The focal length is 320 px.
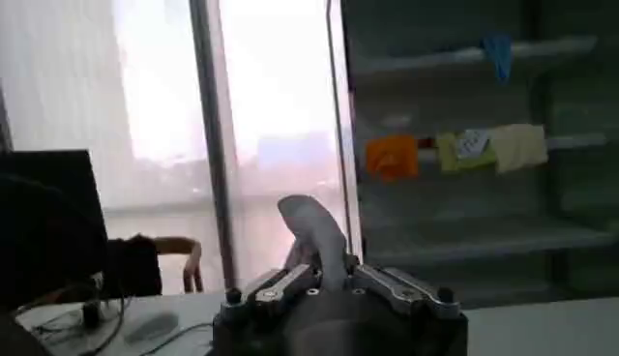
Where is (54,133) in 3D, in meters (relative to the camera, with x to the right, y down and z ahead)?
(-1.475, -0.281, 1.822)

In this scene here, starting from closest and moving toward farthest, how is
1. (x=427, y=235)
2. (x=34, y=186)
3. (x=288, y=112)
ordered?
1. (x=34, y=186)
2. (x=427, y=235)
3. (x=288, y=112)

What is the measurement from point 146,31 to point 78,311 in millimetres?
1535

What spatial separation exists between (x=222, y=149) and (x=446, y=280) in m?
1.328

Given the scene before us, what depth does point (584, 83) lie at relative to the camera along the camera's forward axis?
1208mm

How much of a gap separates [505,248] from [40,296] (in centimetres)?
136.4

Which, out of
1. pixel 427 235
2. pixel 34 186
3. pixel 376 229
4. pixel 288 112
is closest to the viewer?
pixel 34 186

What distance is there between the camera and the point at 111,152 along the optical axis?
1.819m

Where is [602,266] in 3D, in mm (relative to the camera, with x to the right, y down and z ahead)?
(1332, 386, 1449)

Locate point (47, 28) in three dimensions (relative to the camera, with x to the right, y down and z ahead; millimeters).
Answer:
(-1469, -857, 1773)

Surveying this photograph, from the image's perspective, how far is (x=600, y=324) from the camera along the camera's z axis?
21.25 inches

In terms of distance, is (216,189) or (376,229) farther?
(216,189)

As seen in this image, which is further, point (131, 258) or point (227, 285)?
point (227, 285)

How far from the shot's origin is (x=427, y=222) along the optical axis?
4.925 feet

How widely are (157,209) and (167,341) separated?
4.457 ft

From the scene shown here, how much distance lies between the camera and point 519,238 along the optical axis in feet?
3.881

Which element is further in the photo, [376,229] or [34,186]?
[376,229]

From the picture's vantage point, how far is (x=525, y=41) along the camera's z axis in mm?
1475

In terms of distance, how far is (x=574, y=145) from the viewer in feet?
3.759

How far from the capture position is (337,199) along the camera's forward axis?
1.722m

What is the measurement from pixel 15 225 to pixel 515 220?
1695 millimetres

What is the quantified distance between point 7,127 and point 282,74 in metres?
1.616

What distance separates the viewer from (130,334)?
64.7cm
